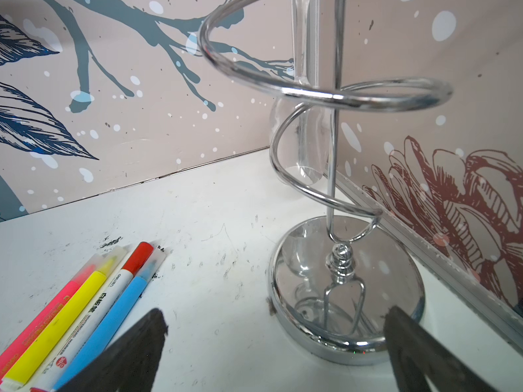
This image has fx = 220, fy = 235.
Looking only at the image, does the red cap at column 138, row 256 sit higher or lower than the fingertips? higher
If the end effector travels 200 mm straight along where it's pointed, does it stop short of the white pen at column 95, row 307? no
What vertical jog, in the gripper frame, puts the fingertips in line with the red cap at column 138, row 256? 0.095 m down
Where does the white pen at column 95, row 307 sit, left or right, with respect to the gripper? left
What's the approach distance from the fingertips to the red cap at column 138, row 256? roughly 0.140 m
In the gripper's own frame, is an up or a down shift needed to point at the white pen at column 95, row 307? down
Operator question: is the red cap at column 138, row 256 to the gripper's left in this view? yes
